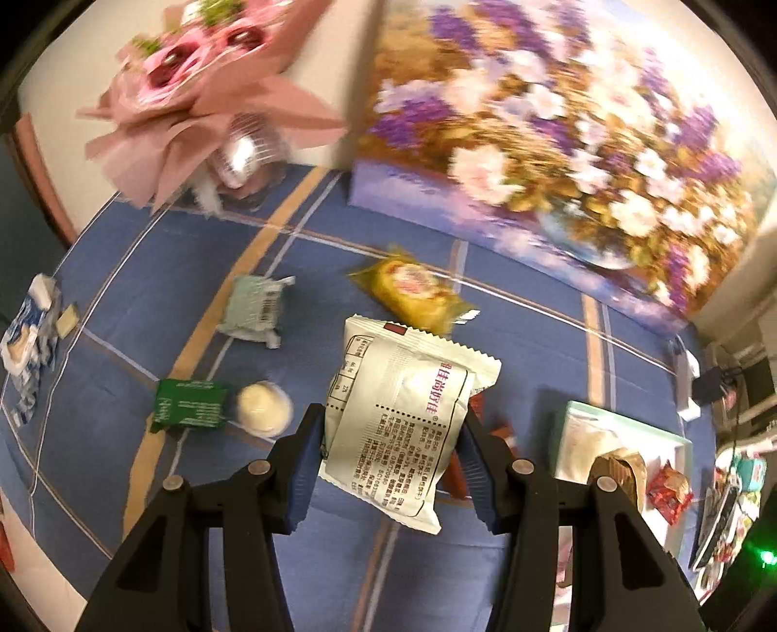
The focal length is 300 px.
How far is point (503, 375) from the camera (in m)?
0.29
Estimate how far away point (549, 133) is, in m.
0.23
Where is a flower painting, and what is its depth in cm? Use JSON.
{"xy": [559, 136], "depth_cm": 23.0}
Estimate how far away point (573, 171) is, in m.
0.25
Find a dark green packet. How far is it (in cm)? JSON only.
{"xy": [189, 402], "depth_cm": 20.7}
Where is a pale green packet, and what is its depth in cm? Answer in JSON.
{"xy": [253, 311], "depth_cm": 25.5}
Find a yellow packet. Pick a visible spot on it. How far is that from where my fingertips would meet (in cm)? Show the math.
Where the fingertips would meet: pixel (386, 411), depth ~ 13.1 cm
Yellow packet: pixel (416, 292), depth ~ 26.9 cm
Ahead = object depth - fingertip depth = 26.9 - 13.1 = 13.8 cm
Right of the fingertips ~ 2.7 cm
Down from the fingertips ~ -7.2 cm
Distance = sqrt(ahead**2 + right**2 + down**2) = sqrt(13.8**2 + 2.7**2 + (-7.2)**2) = 15.8 cm
